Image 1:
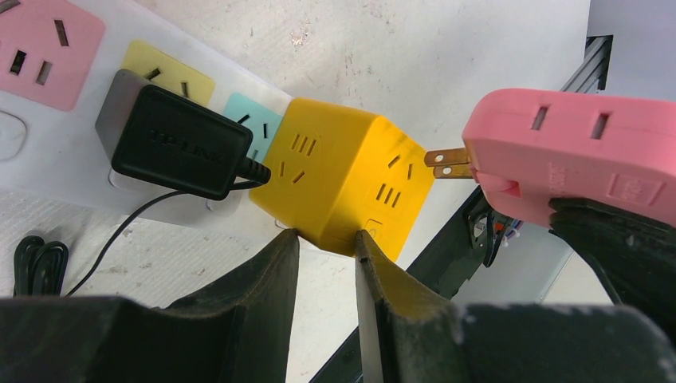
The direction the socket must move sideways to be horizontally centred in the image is right.
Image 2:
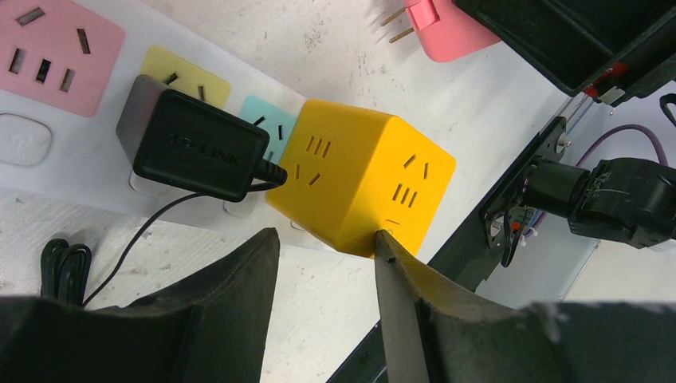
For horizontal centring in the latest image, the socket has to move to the right.
